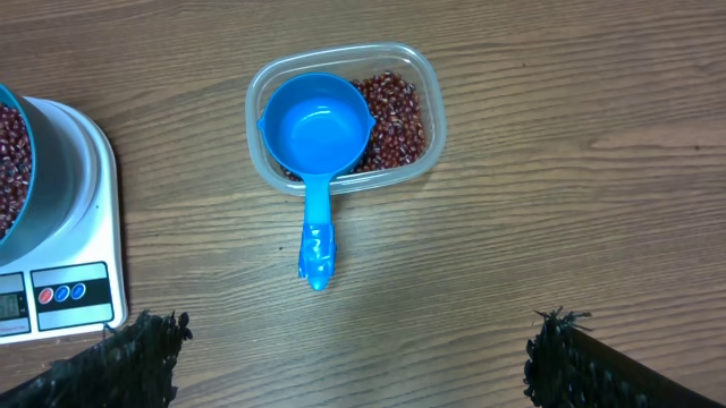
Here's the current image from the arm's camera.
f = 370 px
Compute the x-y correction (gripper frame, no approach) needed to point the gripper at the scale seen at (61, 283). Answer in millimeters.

left by 271 mm, down by 133 mm

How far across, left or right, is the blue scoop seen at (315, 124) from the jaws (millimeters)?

left by 42 mm

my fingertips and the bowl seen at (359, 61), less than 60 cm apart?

yes

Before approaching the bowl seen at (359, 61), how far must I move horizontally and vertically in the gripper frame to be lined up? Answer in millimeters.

left by 3 mm, up by 50 mm

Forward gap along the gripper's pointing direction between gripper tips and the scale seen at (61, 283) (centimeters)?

19.5 cm

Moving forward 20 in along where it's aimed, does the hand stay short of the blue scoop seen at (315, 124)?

no

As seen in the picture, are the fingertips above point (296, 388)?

yes

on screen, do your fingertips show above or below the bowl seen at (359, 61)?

below

